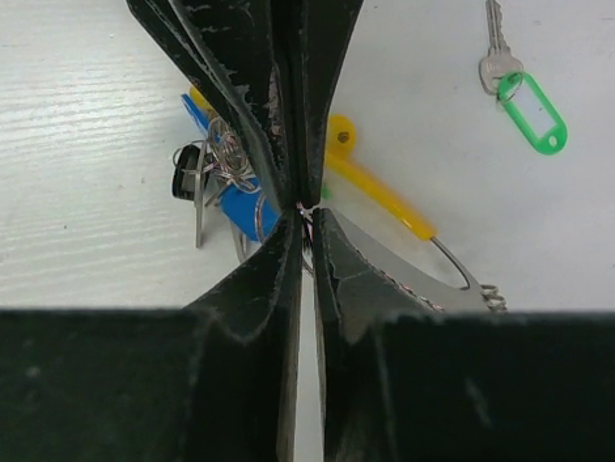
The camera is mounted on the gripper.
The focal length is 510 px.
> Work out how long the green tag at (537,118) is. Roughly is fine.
0.05m
